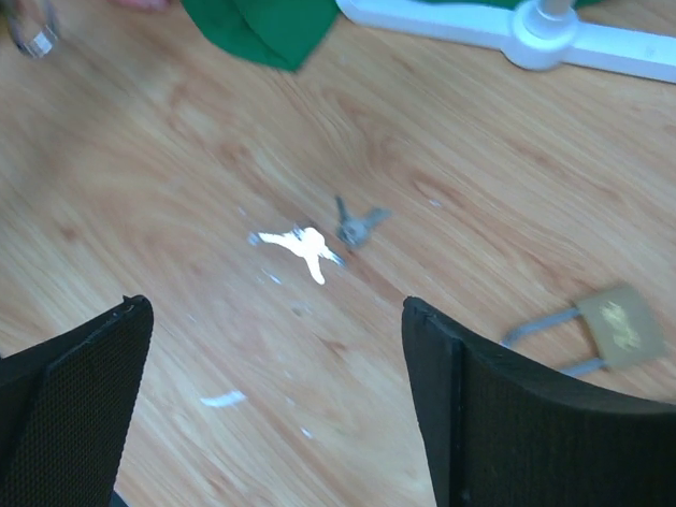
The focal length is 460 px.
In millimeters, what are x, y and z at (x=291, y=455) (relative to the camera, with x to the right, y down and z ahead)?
(-36, 159, 361)

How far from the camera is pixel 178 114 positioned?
1.413 feet

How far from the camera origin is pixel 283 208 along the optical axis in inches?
16.04

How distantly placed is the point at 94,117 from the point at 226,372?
0.280 m

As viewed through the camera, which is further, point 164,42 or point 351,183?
point 164,42

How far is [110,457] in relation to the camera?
0.368 feet

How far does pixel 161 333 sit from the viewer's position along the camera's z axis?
383 mm

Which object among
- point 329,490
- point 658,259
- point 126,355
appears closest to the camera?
point 126,355

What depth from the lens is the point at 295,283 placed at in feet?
1.287

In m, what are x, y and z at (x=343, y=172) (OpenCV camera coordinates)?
(0.004, -0.072, 0.415)

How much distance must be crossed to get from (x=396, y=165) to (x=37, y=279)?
13.37 inches

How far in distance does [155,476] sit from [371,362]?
0.640 ft

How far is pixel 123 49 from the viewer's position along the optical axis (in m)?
0.448

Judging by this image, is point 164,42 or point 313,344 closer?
point 313,344

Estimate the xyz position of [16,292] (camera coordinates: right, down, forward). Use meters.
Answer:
(-0.291, 0.036, 0.392)

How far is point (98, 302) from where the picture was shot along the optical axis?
1.277 feet

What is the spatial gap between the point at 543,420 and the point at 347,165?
1.190ft

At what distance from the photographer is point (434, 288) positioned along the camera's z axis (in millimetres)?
390

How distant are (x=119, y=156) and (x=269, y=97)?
6.02 inches

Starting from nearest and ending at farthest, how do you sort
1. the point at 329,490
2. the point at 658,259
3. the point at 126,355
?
1. the point at 126,355
2. the point at 329,490
3. the point at 658,259

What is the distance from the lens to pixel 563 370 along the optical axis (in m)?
0.375

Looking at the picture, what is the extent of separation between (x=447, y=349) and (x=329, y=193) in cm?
31.3
